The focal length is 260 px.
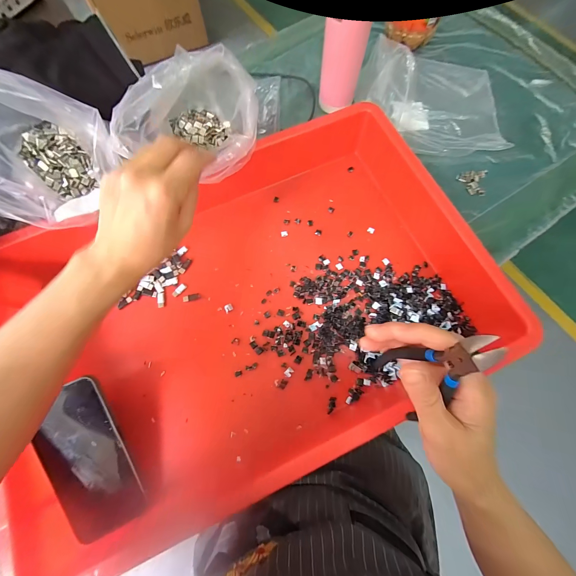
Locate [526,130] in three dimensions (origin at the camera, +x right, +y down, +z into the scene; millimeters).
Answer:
(390, -258, 429)

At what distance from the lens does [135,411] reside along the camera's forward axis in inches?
12.94

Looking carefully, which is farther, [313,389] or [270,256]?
[270,256]

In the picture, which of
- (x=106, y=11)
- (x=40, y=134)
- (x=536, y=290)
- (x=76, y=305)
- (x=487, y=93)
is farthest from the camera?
(x=106, y=11)

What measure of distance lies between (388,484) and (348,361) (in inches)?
8.49

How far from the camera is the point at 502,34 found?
0.493m

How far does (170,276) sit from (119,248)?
17.1cm

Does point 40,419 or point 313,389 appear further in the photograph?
point 313,389

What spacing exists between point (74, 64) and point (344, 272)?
438mm

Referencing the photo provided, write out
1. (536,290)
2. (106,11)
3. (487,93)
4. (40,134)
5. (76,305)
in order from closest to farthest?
(76,305)
(40,134)
(487,93)
(536,290)
(106,11)

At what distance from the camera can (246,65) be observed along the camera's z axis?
486 millimetres

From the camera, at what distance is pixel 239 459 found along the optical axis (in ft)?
1.012

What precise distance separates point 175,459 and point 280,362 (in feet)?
0.541

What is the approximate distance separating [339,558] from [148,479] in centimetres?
22.2

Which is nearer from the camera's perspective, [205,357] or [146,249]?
[146,249]

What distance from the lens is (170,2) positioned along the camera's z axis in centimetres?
126.2

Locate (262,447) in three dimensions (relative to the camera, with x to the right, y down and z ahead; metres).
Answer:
(-0.030, 0.188, 0.311)

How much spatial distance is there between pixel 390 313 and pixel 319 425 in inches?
6.68

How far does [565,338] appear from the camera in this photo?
1122mm

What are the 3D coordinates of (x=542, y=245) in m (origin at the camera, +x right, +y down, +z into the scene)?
(1.901, -0.319, 1.956)

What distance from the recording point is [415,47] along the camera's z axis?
48.5 cm

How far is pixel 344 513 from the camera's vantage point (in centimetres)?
34.1

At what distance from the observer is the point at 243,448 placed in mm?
312
